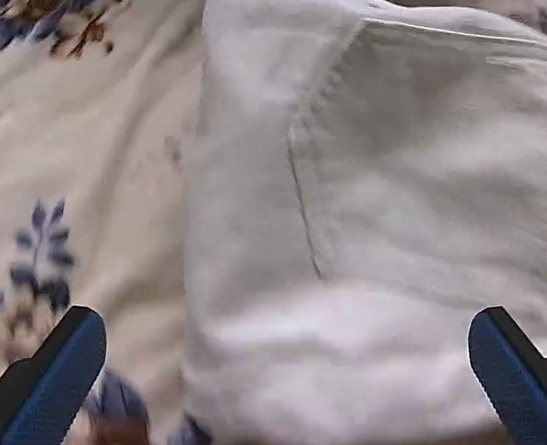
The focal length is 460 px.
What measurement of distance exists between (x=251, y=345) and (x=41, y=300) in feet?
0.740

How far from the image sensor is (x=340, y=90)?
23.9 cm

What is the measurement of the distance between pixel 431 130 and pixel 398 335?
0.110 m

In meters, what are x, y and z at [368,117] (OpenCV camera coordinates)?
(0.050, -0.055, 0.242)

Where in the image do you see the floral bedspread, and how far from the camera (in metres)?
(41, 148), 0.389 metres

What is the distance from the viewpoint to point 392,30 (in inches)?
8.92

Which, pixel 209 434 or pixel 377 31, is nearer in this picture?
pixel 377 31

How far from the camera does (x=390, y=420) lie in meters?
0.220

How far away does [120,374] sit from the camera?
355 mm

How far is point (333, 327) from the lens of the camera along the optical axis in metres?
0.233

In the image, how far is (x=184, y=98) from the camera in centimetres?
39.8

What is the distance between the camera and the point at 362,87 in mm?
239

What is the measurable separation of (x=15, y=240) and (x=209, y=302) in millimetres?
233

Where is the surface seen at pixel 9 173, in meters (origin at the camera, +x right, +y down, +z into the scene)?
(-0.244, -0.041, 0.383)

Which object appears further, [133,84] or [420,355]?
[133,84]

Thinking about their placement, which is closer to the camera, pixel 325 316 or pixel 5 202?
pixel 325 316

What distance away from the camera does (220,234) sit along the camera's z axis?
0.248 m

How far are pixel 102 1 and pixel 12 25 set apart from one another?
107 millimetres

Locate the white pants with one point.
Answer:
[402,193]
